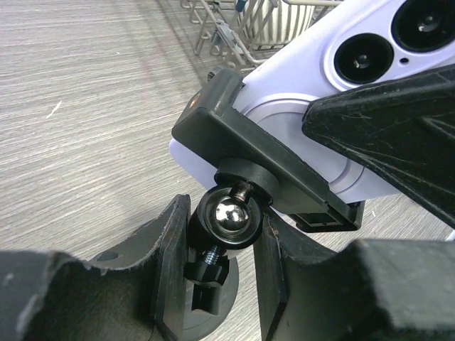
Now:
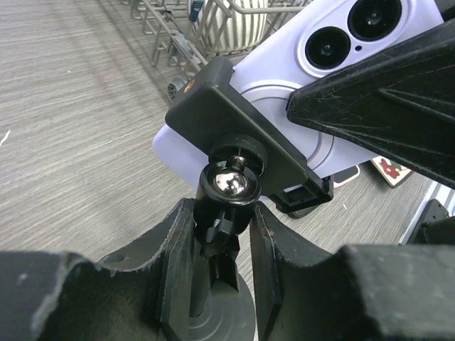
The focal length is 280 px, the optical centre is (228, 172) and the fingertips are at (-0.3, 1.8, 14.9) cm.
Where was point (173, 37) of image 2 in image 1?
[218, 26]
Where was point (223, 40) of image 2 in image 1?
[267, 32]
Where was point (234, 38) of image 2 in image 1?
[277, 32]
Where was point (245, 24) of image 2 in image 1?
[290, 18]
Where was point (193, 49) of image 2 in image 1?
[236, 38]
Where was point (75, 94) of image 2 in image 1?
[121, 74]
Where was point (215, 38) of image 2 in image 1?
[259, 29]
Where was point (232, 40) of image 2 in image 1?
[276, 34]
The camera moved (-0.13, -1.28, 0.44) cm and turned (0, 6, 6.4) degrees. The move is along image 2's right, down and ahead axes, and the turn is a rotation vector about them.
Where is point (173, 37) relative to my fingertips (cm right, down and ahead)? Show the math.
Match in image 1: (218, 26)
Lens distortion: small
Without the rotation = (218, 26) rotated by (0, -6, -6.4) degrees = (172, 28)
Disparity in y = 28 − 37 = -9 px, too small to triangulate
Depth by eye ≈ 30.2 cm
Right of the camera ≈ -6.0 cm
Down from the camera ≈ -14.7 cm
From the fingertips = (right, down, depth) − fingertips = (-6.0, -14.7, 30.2) − (-0.3, 1.8, 14.9) = (-5.7, -16.5, 15.3) cm
Between the fingers? no
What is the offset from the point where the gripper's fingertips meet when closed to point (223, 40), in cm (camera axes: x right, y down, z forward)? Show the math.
Match in image 1: (267, 32)
Lens distortion: small
Without the rotation = (267, 32) rotated by (0, -6, -6.4) degrees = (222, 31)
Disparity in y = 31 − 40 = -9 px, too small to triangulate
Depth by eye ≈ 33.3 cm
Right of the camera = (x − centre x) × depth / focal length = (223 − 228) × 33.3 / 280 = -0.6 cm
Down from the camera = (y − centre y) × depth / focal length = (40 − 172) × 33.3 / 280 = -15.7 cm
From the fingertips = (right, down, depth) − fingertips = (-0.6, -15.7, 33.3) − (-0.3, 1.8, 14.9) = (-0.3, -17.5, 18.4) cm
Between the fingers? no
